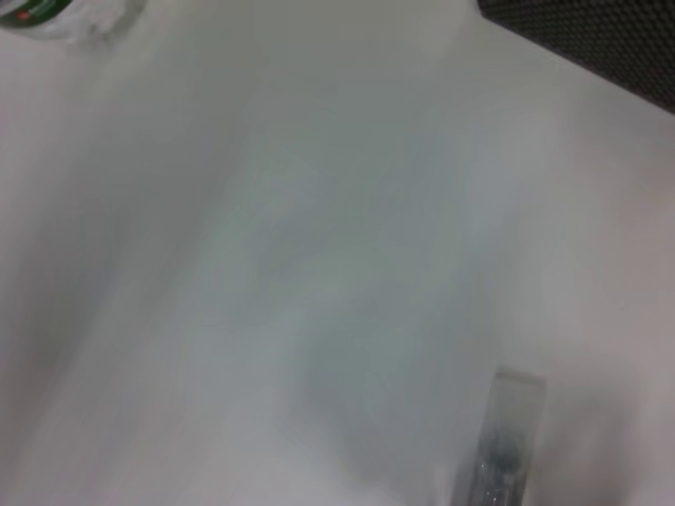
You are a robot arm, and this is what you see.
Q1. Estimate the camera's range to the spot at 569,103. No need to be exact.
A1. Around 18 cm

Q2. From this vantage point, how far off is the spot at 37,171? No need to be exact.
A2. Around 23 cm

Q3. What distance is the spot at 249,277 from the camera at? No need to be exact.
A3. Around 21 cm

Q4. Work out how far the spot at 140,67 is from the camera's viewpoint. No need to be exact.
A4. Around 22 cm

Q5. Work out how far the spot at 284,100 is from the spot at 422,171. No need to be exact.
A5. Around 5 cm

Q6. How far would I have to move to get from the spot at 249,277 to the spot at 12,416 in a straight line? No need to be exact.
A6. Around 11 cm

